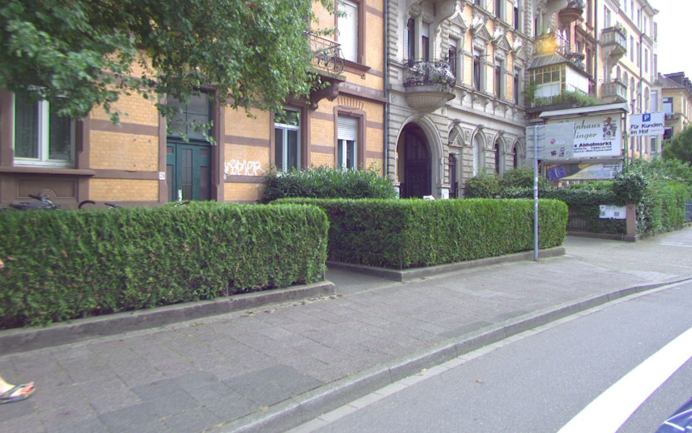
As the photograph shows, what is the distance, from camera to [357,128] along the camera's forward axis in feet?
50.0

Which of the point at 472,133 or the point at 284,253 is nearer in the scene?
the point at 284,253

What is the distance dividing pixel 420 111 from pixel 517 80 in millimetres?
10572

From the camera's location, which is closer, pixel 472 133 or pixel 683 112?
pixel 472 133

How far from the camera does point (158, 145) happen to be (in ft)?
32.6

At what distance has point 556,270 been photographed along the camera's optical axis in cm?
938

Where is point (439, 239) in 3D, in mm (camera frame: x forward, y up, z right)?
(8325, -382, 1626)

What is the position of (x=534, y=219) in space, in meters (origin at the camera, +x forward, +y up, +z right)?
(10.94, -0.05, 4.25)

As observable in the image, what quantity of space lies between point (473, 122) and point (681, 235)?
8740 mm

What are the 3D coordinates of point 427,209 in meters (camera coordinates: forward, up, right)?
(7.99, 0.13, 1.37)

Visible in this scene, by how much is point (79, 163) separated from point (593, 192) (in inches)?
648

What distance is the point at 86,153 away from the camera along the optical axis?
8776 mm

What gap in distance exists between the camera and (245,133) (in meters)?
11.7

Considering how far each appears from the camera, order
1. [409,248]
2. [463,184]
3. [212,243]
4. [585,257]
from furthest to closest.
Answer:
[463,184] > [585,257] > [409,248] > [212,243]

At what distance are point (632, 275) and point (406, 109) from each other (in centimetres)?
940

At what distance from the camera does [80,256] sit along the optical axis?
4274mm

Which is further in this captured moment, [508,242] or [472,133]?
[472,133]

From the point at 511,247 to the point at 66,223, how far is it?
8747mm

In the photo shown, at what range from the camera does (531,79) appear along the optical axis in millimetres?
25073

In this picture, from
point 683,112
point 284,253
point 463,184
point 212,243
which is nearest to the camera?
point 212,243

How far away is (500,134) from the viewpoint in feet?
75.1

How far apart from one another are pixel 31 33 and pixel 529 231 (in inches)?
404

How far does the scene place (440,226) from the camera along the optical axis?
8.23 m
